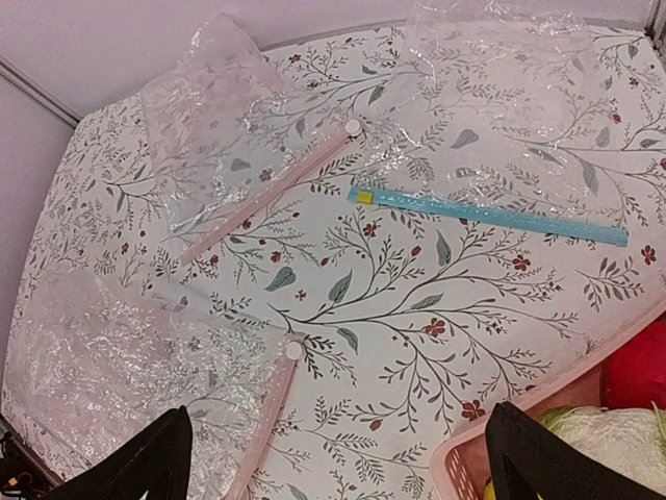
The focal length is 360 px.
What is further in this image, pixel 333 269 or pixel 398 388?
pixel 333 269

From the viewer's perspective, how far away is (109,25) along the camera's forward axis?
443 mm

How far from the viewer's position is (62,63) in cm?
51.2

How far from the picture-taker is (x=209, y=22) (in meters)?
0.442

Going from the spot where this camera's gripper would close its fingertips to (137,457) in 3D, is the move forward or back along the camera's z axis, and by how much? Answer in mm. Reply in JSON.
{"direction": "back", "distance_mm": 29}

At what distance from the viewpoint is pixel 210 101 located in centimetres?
47.5

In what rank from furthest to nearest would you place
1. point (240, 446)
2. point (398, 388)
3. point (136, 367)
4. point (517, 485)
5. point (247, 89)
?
point (247, 89) → point (136, 367) → point (240, 446) → point (398, 388) → point (517, 485)

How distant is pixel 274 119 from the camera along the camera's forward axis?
0.416 meters

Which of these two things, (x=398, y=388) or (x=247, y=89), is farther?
(x=247, y=89)

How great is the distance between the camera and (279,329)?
1.053 feet

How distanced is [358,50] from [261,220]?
10.05 inches

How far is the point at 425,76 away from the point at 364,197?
0.168 meters

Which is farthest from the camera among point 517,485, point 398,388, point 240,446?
point 240,446

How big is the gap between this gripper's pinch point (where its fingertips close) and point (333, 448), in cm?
21.0

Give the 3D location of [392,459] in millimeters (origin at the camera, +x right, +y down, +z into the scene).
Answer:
(47, 171, 250)

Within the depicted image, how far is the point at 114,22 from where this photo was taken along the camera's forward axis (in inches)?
17.25

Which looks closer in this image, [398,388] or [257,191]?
[398,388]

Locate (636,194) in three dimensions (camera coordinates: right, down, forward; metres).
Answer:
(0.281, -0.050, 0.245)

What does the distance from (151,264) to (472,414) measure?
0.393 m

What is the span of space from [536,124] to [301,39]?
14.02 inches

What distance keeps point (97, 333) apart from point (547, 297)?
0.531 m

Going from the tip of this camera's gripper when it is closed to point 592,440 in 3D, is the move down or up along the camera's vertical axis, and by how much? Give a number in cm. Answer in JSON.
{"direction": "down", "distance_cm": 5.5}

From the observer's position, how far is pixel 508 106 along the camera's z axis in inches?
12.48

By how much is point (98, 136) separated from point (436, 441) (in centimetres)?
76.0

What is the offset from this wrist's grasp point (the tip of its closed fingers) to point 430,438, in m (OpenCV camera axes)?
(0.075, 0.098, 0.154)

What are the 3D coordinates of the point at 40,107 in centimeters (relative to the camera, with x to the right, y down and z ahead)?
(-71.1, -33.9, 60.5)

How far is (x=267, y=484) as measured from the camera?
273mm
